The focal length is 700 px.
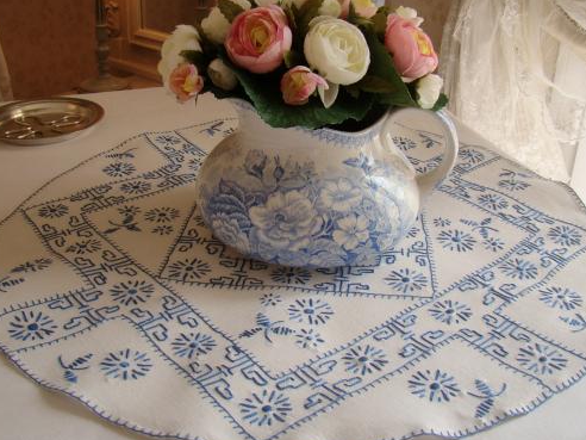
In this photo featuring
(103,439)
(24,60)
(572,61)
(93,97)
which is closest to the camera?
(103,439)

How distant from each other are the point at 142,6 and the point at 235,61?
220 centimetres

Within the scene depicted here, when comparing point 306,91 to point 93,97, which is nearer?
point 306,91

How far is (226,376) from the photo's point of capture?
60 centimetres

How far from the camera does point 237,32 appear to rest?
64 cm

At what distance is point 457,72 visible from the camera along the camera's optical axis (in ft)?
5.75

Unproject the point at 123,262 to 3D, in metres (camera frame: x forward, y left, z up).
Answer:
(0.76, 0.19, -0.05)

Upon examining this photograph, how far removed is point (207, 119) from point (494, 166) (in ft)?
1.58

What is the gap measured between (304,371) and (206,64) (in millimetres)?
311

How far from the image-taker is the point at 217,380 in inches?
23.3

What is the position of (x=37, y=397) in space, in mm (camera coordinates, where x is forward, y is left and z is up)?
(572, 210, -146)

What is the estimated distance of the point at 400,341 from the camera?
651 millimetres

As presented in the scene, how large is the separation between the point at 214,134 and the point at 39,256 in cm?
44

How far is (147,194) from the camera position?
0.92 metres

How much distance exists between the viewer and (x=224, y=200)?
28.4 inches

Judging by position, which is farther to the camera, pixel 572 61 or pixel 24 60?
pixel 24 60

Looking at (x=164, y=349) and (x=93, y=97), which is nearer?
(x=164, y=349)

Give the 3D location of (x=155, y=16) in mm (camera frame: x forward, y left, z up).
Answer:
(2659, 528, 782)

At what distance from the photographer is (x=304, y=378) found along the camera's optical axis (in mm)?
599

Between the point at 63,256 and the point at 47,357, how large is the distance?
18 centimetres

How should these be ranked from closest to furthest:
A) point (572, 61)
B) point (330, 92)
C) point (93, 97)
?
point (330, 92)
point (93, 97)
point (572, 61)

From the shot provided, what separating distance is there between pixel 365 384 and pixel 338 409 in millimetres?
40

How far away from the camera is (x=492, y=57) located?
166 cm
